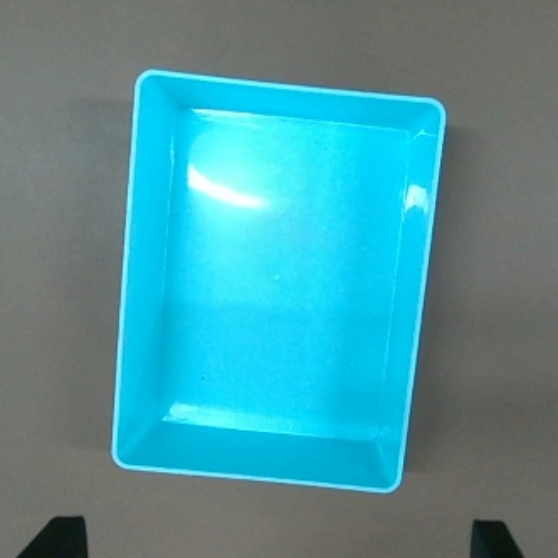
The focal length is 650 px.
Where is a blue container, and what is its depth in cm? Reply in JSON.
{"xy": [283, 199], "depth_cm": 60.9}
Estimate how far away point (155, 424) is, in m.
0.622
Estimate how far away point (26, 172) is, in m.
0.602
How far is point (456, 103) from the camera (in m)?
0.601
